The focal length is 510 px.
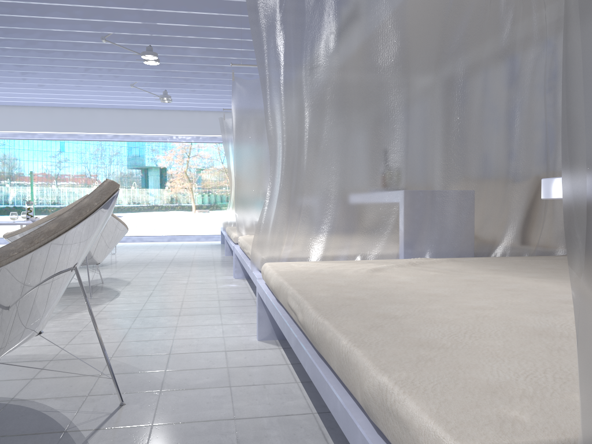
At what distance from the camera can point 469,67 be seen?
108 inches

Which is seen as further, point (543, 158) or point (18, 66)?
point (18, 66)

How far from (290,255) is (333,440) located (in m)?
1.27

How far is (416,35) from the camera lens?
2.66 meters

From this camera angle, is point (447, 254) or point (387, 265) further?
point (447, 254)

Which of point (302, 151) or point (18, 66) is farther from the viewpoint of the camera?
point (18, 66)

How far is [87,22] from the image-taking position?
522 cm

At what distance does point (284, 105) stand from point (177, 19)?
307cm

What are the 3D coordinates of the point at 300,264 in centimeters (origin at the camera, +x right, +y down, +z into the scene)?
(2, 19, 228)

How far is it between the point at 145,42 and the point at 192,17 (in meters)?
0.88

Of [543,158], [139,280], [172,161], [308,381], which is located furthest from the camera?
[172,161]

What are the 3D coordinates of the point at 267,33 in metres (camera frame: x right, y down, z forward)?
(-0.14, -0.95, 2.58)

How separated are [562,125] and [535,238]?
2667 mm

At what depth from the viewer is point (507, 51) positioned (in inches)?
109

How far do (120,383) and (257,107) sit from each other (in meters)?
3.29

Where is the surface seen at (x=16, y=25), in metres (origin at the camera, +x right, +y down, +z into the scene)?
(-2.78, -1.96, 5.10)

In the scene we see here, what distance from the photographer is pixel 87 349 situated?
94.3 inches

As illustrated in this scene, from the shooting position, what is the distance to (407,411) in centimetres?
69

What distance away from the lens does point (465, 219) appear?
2.76 meters

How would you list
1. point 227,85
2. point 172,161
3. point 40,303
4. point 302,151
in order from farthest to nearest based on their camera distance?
point 172,161, point 227,85, point 302,151, point 40,303

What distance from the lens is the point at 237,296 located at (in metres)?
3.78

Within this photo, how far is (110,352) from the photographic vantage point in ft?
7.69

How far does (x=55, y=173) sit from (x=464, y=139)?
10.1m
